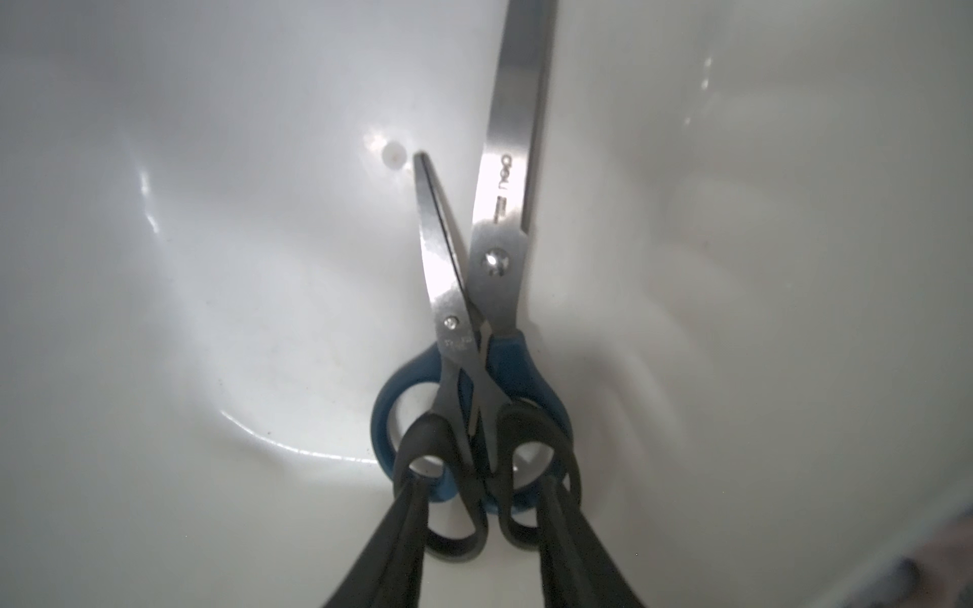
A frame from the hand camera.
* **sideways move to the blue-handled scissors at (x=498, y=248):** right by 4 millimeters
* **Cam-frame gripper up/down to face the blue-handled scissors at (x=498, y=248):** up
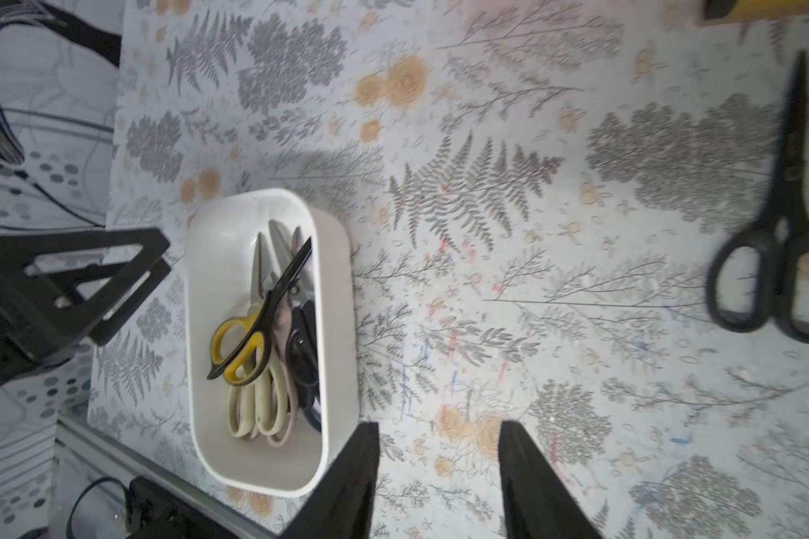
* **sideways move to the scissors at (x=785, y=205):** right by 224 millimeters
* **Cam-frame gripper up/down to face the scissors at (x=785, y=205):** up
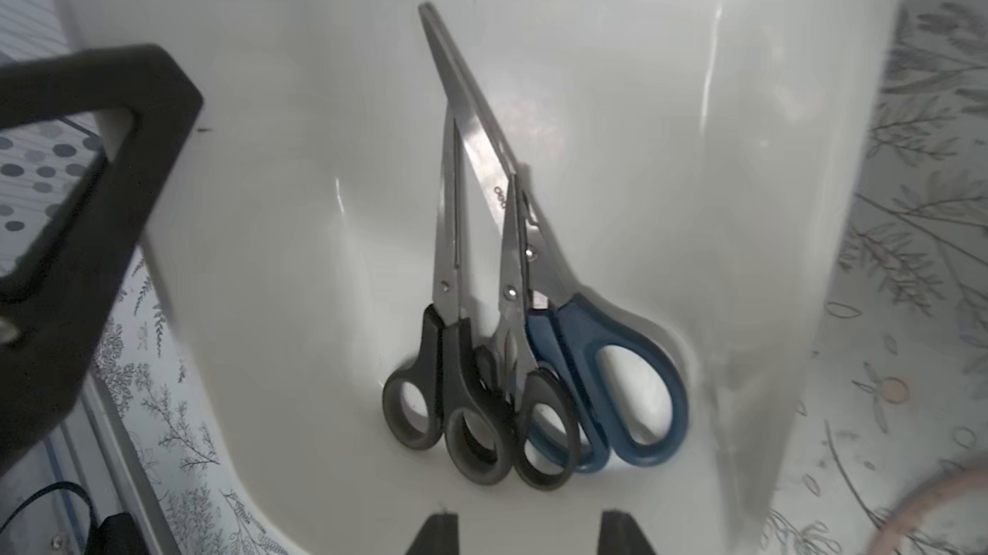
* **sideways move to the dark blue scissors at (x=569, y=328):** right by 14 millimeters
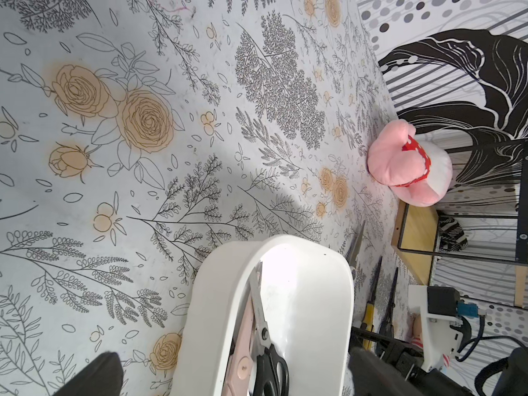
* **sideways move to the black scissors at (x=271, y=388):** right by 38 millimeters
